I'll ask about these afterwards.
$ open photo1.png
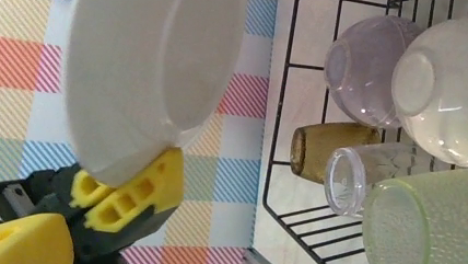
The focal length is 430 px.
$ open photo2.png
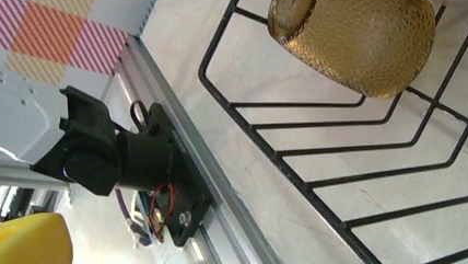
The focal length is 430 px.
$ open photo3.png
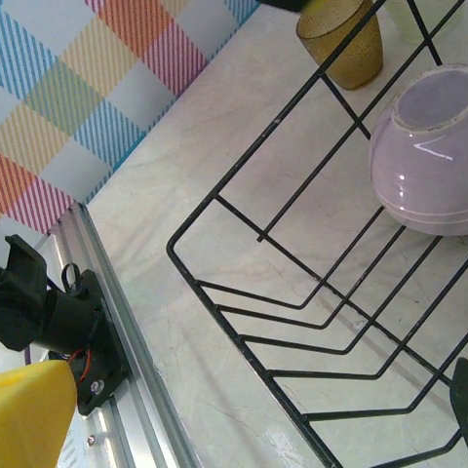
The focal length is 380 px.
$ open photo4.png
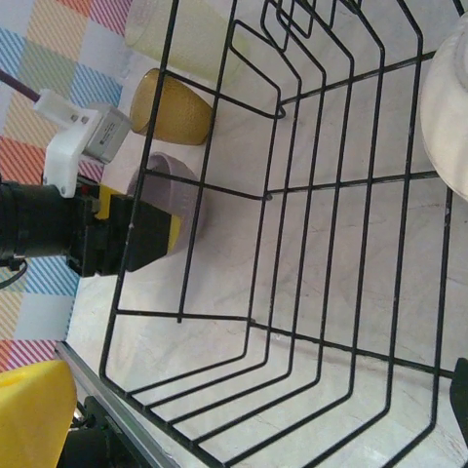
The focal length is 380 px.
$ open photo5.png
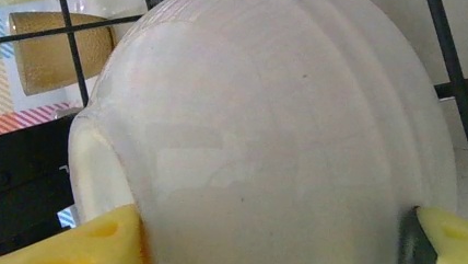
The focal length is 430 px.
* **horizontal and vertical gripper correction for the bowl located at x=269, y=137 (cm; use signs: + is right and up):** [-0.3, 2.2]
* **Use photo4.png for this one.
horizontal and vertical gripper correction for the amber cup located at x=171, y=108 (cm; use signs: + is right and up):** [-9.2, 1.5]
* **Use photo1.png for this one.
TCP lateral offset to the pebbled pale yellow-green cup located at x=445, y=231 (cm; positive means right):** 8.1
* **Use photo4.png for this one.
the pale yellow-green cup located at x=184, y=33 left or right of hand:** left
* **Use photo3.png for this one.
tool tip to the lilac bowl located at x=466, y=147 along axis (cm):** 13.6
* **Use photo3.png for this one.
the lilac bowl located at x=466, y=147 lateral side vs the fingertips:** right
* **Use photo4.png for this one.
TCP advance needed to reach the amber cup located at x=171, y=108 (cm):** 35.2
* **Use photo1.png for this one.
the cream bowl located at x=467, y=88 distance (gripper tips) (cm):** 22.1
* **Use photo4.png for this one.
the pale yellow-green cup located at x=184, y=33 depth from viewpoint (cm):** 37.4
